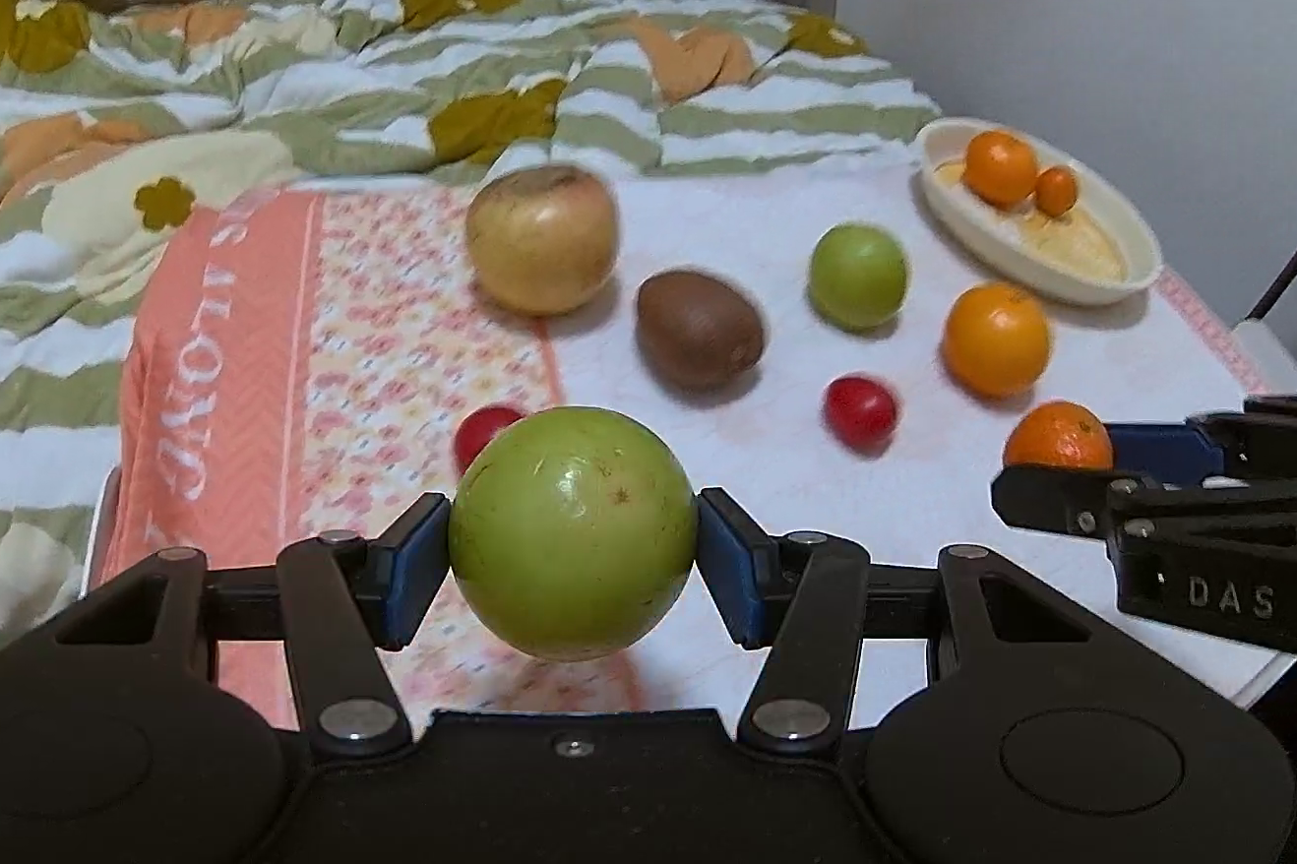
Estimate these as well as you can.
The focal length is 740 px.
Of the green apple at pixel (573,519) and the small red fruit at pixel (862,408), the more compact one in real life is the small red fruit.
The photo shows the green apple, relative to the cream plate at pixel (988,230), on the left.
Against the cream plate at pixel (988,230), in depth from the camera, the green apple is closer.
